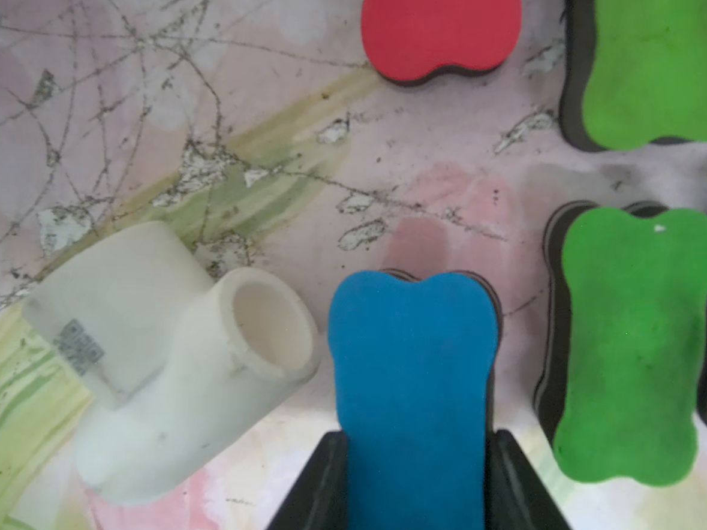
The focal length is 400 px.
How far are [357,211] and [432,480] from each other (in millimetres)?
70

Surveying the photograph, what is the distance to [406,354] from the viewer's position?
0.295ft

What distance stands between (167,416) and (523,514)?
0.083 metres

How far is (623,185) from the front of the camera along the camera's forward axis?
0.104 m

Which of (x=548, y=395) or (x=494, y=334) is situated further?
(x=548, y=395)

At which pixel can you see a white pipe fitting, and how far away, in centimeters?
[172,361], 10.4 centimeters

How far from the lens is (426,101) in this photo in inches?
4.37

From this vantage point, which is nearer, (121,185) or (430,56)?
(430,56)

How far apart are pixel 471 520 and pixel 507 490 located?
0.015m

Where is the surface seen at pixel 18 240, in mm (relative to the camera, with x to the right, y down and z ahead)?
(-108, -9, 152)

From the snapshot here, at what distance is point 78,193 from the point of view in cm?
14.3

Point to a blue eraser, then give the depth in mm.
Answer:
[412,361], 89 mm

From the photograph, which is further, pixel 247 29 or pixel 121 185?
pixel 121 185

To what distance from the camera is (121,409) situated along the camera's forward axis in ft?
0.366

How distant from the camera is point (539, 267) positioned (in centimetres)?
11.5

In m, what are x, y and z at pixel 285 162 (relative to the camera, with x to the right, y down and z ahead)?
(-0.020, -0.030, 0.125)

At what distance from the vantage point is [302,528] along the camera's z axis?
72 millimetres

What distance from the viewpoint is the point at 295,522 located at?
2.89 inches

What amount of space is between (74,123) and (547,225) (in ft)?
0.486
